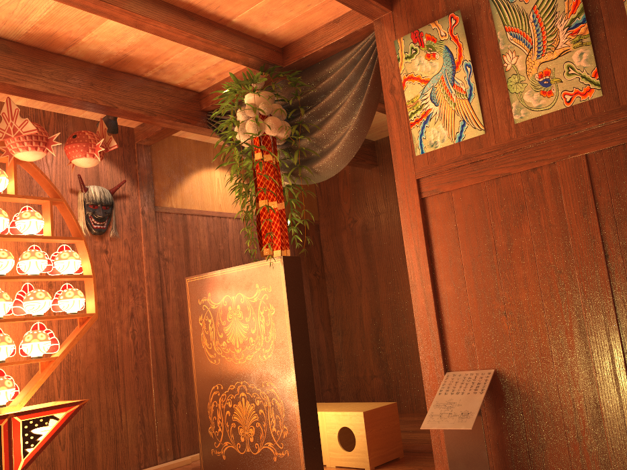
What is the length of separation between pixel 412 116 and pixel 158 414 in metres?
2.85

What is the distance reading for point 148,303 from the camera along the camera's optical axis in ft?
14.7

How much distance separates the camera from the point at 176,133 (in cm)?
489

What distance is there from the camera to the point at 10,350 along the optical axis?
3.14 metres

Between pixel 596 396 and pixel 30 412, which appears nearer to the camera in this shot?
pixel 596 396

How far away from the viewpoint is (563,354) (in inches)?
95.3

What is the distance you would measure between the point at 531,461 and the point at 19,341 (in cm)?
304

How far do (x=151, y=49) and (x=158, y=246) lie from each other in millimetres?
1653

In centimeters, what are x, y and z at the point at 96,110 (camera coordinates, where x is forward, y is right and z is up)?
(365, -129, 74)

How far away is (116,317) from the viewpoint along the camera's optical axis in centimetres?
428

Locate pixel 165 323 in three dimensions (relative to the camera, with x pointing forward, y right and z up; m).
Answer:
(4.56, -1.11, -0.66)

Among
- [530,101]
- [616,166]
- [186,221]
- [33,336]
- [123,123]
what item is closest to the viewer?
[616,166]

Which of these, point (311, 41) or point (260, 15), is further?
point (311, 41)

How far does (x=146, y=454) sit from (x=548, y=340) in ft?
9.85

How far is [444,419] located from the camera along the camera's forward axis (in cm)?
250

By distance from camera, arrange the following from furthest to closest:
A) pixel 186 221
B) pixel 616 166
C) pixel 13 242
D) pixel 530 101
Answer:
pixel 186 221 > pixel 13 242 > pixel 530 101 > pixel 616 166

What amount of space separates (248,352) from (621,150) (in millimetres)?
2159

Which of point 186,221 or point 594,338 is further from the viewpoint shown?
point 186,221

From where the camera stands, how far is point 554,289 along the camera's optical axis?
96.8 inches

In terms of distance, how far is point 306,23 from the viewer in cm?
336

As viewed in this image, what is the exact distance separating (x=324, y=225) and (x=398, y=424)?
2724 mm

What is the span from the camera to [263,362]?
3281 millimetres

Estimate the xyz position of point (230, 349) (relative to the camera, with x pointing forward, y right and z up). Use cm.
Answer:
(344, -47, -66)
